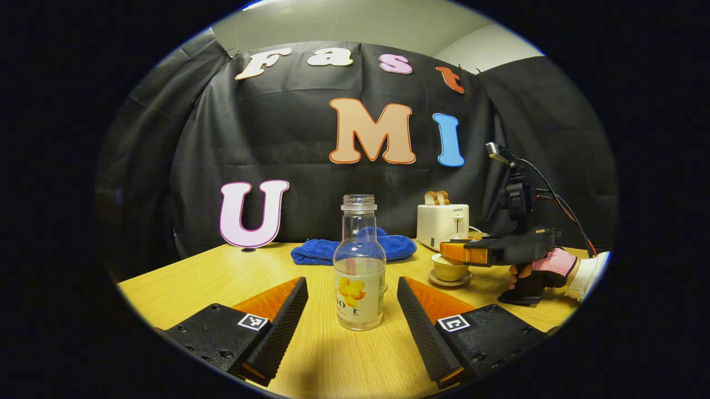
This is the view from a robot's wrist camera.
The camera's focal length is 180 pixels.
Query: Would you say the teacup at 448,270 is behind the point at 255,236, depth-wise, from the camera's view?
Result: No
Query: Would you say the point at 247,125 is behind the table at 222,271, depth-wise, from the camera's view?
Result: Yes
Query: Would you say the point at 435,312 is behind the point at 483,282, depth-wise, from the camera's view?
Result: No
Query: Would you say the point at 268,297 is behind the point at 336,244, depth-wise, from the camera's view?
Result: No
